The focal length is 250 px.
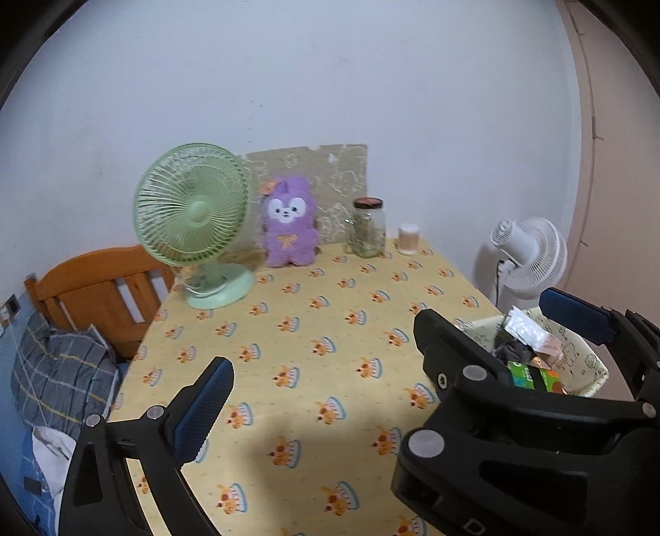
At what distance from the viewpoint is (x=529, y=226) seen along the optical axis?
0.663 metres

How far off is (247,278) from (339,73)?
0.575m

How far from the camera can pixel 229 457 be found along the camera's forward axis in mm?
233

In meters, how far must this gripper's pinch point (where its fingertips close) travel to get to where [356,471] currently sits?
0.188

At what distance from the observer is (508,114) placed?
0.557m

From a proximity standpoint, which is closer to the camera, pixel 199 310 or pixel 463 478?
pixel 463 478

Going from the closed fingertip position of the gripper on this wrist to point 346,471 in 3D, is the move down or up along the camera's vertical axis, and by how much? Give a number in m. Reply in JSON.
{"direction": "down", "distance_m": 0.163}

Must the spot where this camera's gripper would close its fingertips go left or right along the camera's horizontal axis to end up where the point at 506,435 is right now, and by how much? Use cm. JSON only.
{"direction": "right", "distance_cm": 4.4}

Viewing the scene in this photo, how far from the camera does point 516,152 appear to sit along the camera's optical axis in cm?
63.5

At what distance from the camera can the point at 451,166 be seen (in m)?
0.653

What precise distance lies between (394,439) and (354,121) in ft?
2.241

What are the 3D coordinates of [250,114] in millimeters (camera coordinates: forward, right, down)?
(503, -207, -436)

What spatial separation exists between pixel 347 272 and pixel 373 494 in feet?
1.513

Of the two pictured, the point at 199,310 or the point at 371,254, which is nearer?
the point at 199,310

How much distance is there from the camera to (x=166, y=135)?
473 mm

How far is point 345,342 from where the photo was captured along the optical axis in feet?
1.298

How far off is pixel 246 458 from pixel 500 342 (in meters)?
0.352

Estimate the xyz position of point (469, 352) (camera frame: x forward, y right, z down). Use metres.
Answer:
(0.071, 0.044, 0.021)

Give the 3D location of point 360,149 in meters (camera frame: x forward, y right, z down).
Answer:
(0.602, 0.073, -0.369)

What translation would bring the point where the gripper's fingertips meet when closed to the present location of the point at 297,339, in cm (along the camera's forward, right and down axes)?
(27.7, -5.7, 5.0)

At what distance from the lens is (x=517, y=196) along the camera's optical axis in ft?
2.384

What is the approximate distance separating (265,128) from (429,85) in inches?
18.71

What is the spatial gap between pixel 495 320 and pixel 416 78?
664mm

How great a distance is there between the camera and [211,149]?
335 millimetres

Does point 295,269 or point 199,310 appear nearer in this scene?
point 199,310

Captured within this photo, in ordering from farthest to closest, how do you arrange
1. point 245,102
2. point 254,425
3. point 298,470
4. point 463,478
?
point 245,102, point 254,425, point 298,470, point 463,478

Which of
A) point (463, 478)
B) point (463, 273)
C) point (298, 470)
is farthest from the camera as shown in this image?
point (463, 273)
